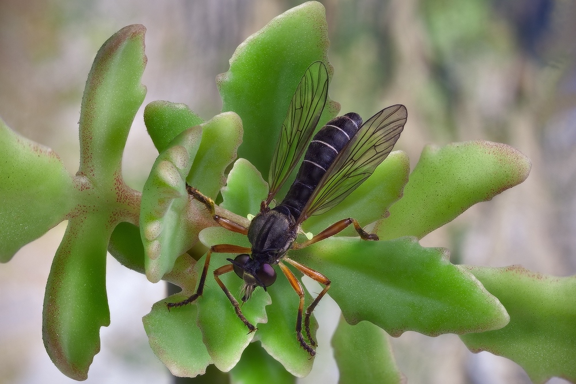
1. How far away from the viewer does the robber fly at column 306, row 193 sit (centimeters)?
I'd say 4.6 cm.
